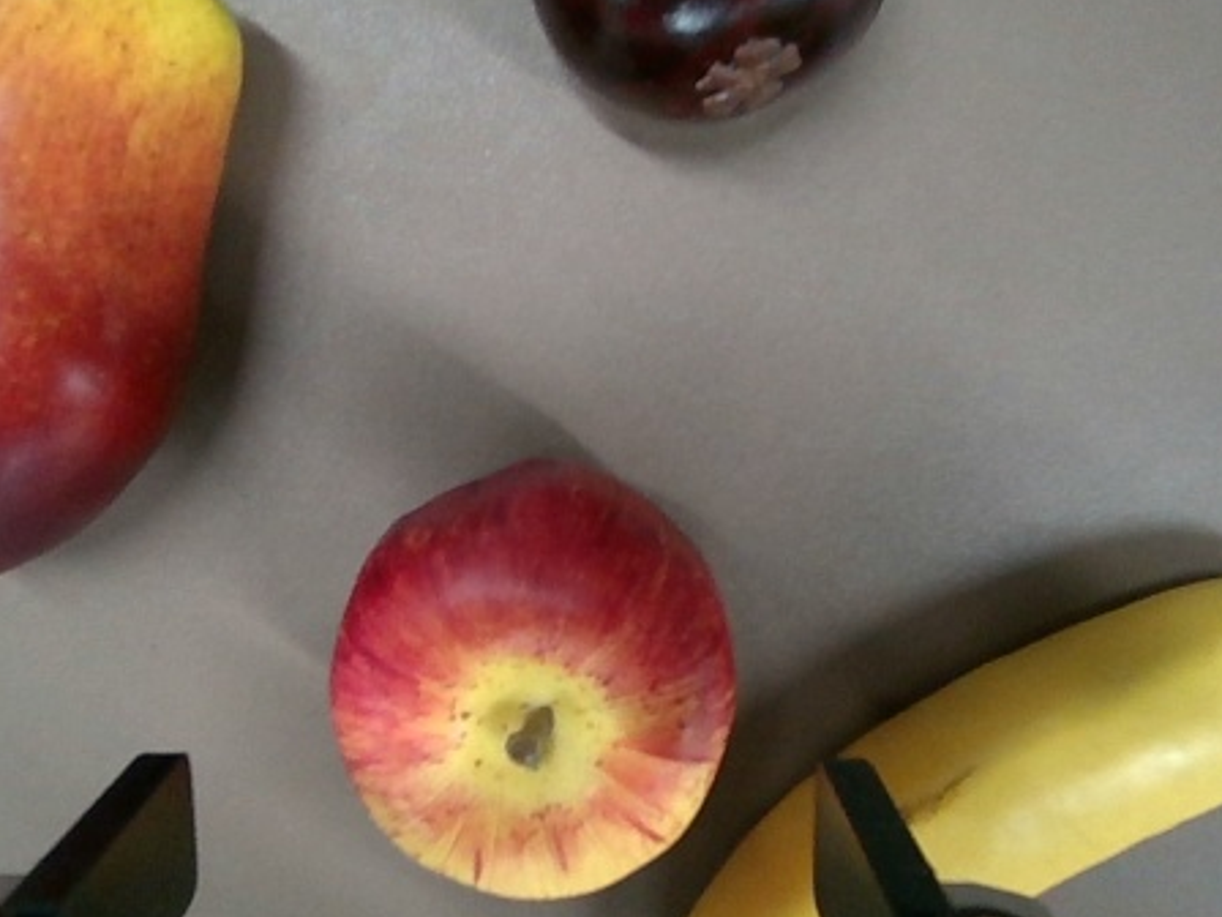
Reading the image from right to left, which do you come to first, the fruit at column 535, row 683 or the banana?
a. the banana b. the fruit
a
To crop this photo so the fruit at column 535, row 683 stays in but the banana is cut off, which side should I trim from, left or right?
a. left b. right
b
